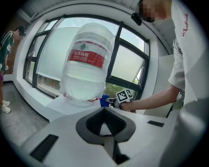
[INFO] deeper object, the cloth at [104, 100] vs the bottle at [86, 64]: The cloth.
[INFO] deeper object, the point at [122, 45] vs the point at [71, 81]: The point at [122, 45].
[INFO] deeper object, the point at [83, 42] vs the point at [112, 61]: The point at [112, 61].
